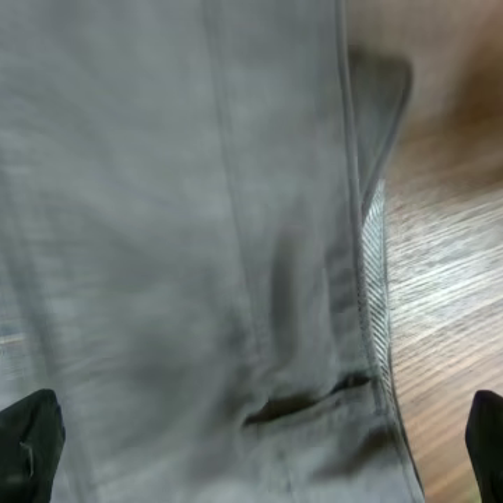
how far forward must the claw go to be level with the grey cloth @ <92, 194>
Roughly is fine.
approximately 7cm

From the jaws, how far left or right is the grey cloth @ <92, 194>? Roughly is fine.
6cm left

